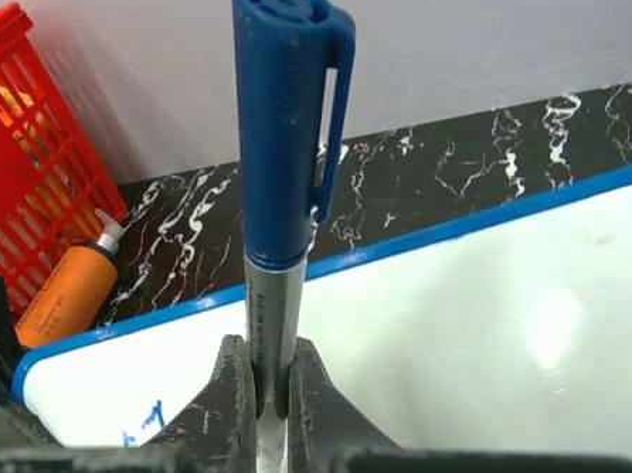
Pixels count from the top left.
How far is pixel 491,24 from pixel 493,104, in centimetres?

7.2cm.

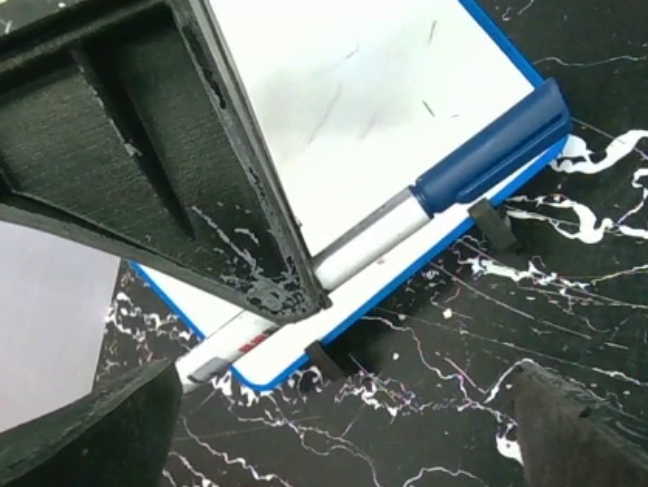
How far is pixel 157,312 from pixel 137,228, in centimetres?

50.4cm.

